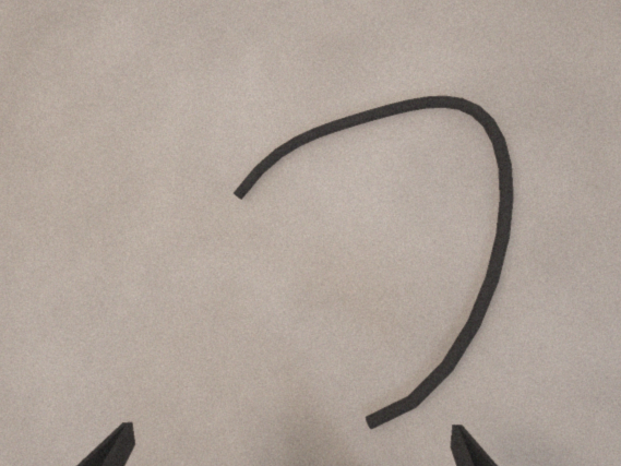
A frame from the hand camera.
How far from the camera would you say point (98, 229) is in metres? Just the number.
0.28
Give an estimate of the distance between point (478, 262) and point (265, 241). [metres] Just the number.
0.10
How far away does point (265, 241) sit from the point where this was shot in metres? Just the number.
0.24
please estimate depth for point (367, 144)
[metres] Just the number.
0.23
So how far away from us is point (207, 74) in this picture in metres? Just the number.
0.27
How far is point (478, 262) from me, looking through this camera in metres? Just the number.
0.21
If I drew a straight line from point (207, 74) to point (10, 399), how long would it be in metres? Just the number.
0.22
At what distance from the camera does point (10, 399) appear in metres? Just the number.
0.28
